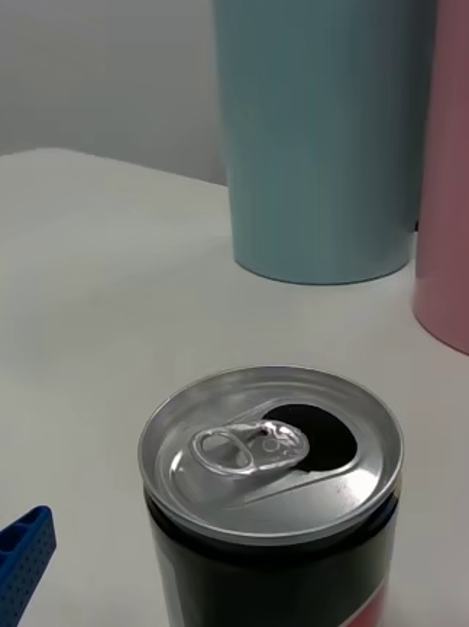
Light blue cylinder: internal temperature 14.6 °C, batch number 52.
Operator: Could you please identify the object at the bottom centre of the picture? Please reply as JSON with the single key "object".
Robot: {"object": "drink can"}
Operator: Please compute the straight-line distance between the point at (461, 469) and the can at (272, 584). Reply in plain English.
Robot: The distance from the point at (461, 469) to the can at (272, 584) is 0.18 m.
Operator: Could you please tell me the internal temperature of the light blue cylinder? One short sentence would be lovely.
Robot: Its internal temperature is 14.6 °C.
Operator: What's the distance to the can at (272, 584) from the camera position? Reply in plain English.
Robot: From the lens, the can at (272, 584) is about 0.09 m away.
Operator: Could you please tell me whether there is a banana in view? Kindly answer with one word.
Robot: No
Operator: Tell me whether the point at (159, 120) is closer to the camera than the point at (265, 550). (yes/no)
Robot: no
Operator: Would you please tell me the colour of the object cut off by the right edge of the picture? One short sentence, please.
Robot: It is pink.
